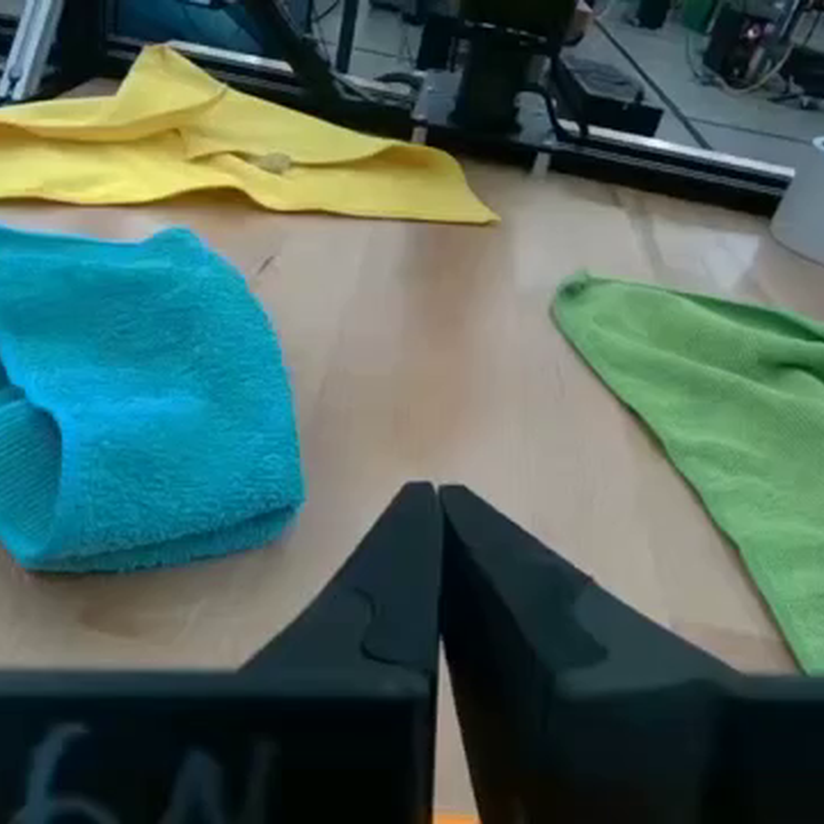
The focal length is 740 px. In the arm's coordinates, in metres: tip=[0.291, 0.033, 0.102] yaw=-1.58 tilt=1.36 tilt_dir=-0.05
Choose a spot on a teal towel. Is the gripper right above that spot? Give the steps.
Teal towel: pixel (117, 445)
Spot straight below the gripper: below the image
Offset right in the image ≈ -0.071 m
Offset up in the image ≈ 0.093 m
Image right, in the arm's axes = (cos(yaw), sin(yaw)) = (cos(-1.58), sin(-1.58)) = (-0.009, -1.000)
Image up, in the arm's axes = (-sin(yaw), cos(yaw)) = (1.000, -0.009)
Move = offset right × image right + offset up × image up = -0.071 × (-0.009, -1.000) + 0.093 × (1.000, -0.009) = (0.094, 0.070) m
Goal = tip + move = (0.291, 0.033) + (0.094, 0.070) = (0.385, 0.103) m
Length of the move = √(0.094² + 0.070²) = 0.117 m
Lined up (within 0.02 m)? 0.117 ≥ 0.02, so no
